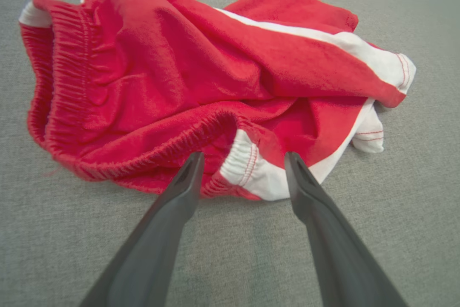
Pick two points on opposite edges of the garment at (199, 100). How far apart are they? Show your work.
Physical size ≈ 27.5 cm
Edge pixels: (32, 100), (403, 100)
Apparent size = 403 - 32 = 371 px
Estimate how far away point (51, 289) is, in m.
0.10
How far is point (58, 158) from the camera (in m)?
0.10
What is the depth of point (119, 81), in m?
0.11
